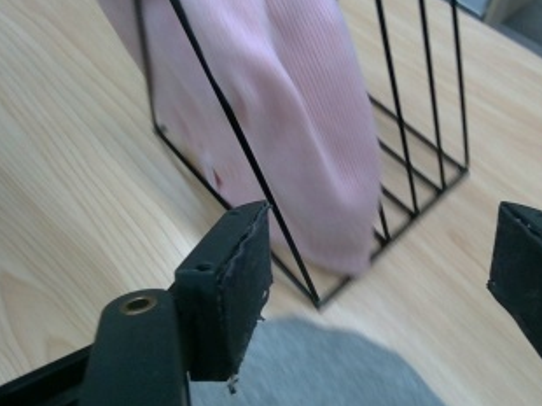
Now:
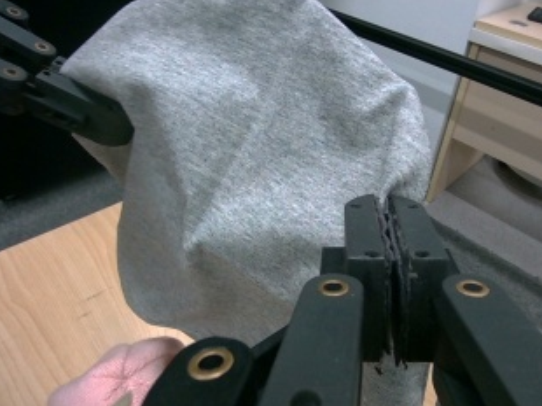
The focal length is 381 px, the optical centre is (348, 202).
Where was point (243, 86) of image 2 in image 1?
out of view
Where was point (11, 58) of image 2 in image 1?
out of view
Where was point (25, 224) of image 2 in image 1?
hidden
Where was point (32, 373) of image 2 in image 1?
[66, 75]
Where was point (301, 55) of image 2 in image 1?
out of view
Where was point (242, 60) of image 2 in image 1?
out of view
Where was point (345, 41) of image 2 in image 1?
out of view
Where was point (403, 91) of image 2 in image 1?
out of view
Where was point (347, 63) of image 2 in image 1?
out of view
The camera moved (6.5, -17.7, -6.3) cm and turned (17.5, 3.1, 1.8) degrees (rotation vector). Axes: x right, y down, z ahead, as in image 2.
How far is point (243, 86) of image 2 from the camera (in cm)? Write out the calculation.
In image 1: out of view, so can't triangulate
Depth: about 15.0 cm
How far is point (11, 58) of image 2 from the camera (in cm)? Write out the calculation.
In image 1: out of view, so can't triangulate
Depth: about 17.7 cm
